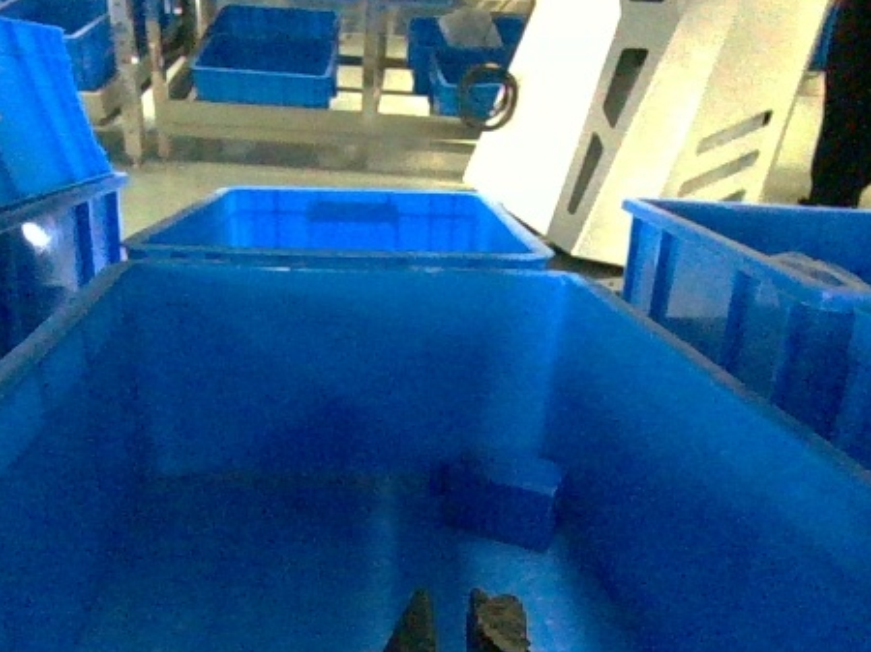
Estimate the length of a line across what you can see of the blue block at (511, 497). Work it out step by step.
Physical size ≈ 7.8 cm
Edge pixels: (440, 479), (556, 509)
Size in the image = √((556 − 440)² + (509 − 479)²) = 120 px
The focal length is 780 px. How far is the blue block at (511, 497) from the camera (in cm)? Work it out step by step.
Depth = focal length × physical size / size in the image = 780 × 7.8 / 120 = 50.7 cm
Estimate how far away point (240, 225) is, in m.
0.931
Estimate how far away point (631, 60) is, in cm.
132.6
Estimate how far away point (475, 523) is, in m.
0.511
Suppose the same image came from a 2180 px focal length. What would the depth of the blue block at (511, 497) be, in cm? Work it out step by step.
Depth = focal length × physical size / size in the image = 2180 × 7.8 / 120 = 141.7 cm
